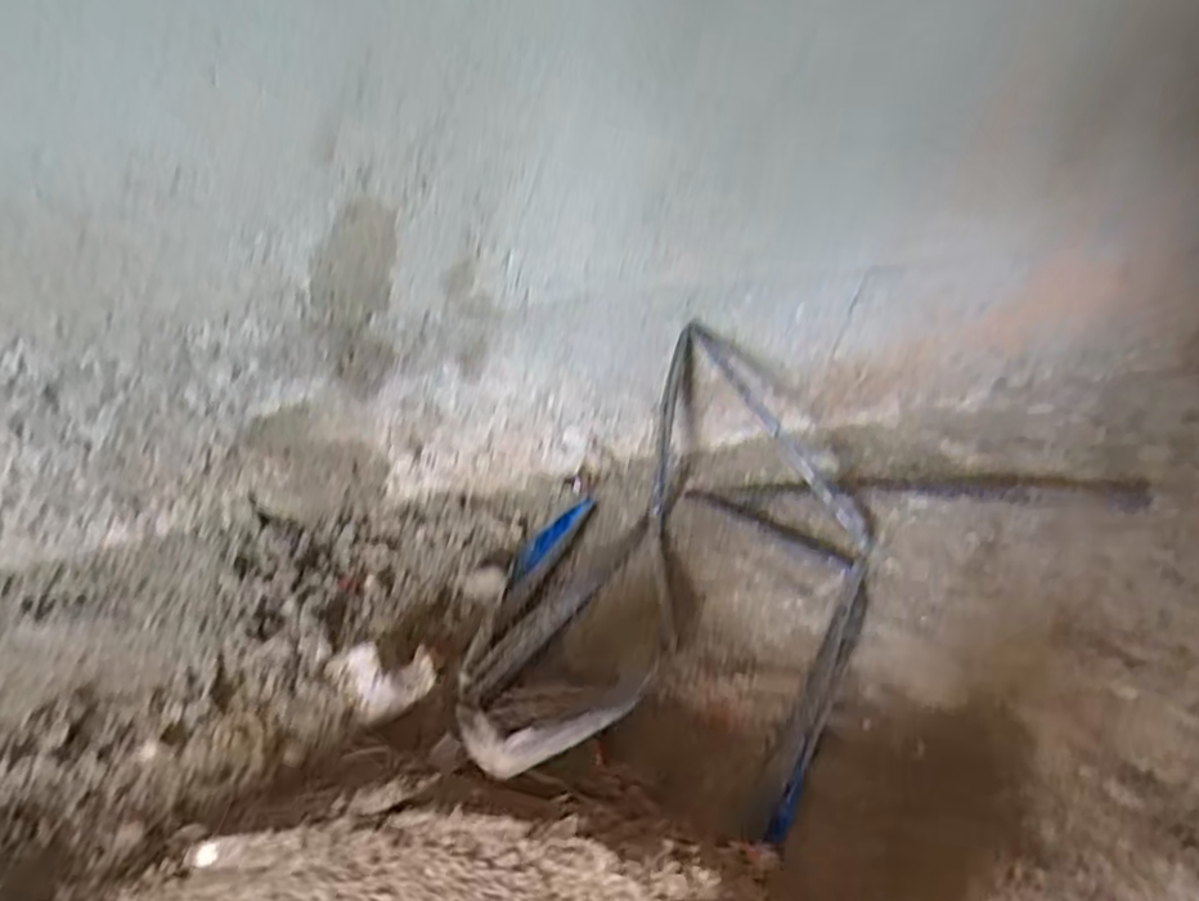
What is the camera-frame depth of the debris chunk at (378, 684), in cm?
55.0
